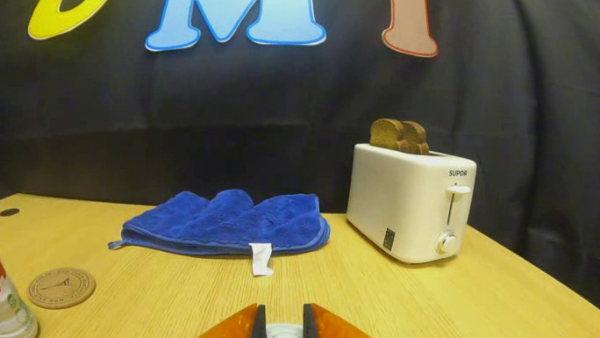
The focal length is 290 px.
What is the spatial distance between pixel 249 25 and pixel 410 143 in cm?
40.7

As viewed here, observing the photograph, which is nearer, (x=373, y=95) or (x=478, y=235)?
(x=478, y=235)

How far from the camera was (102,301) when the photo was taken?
7.79 inches

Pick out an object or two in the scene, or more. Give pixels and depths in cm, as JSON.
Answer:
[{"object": "coaster", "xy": [61, 287], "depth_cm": 19.4}]

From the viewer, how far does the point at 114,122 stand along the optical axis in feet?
1.613

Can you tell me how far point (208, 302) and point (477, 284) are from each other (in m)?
0.316

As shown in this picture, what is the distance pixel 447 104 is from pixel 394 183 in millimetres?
404

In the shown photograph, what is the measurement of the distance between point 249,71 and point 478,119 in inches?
21.88

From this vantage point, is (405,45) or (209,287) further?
(405,45)

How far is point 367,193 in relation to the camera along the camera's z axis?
44.5 centimetres

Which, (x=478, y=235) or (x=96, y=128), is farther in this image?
(x=96, y=128)

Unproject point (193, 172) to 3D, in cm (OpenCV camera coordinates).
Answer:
(-21.6, 0.6, 54.0)

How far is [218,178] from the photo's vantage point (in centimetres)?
55.0

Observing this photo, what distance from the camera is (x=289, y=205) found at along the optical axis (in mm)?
466

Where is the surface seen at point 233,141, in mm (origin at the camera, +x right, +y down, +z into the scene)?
(-130, -62, 541)

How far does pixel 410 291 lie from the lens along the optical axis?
0.270 m

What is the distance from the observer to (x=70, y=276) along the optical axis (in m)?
0.219

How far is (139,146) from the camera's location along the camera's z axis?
51.2cm
